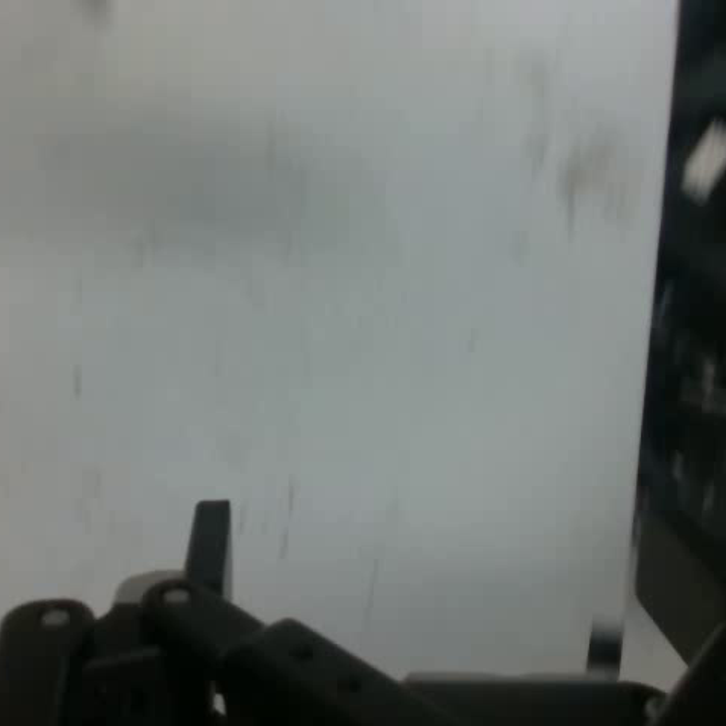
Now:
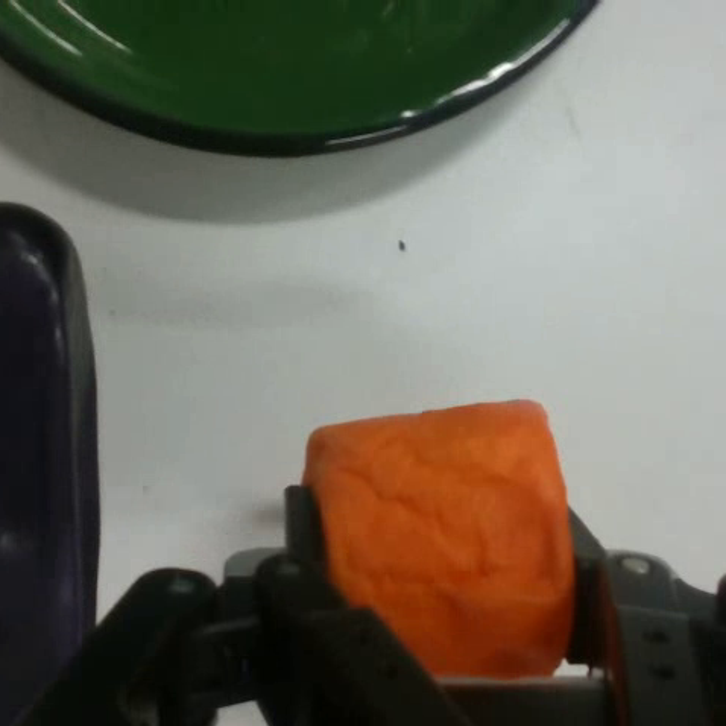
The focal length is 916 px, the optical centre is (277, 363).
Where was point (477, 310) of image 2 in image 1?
out of view
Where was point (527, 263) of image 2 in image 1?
out of view
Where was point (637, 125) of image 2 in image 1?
out of view
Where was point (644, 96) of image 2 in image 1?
out of view
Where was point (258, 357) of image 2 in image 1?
out of view
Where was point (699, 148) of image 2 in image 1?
out of view
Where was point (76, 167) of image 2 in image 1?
out of view
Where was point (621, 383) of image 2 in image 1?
out of view
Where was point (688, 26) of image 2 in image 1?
out of view
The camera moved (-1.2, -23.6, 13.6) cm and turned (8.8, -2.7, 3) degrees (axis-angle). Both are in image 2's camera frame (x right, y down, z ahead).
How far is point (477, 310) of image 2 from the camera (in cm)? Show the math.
Same point in image 1: out of view, so can't triangulate
Depth ~ 27.3 cm
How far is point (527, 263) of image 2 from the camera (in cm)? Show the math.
Same point in image 1: out of view, so can't triangulate
Depth ~ 27.6 cm
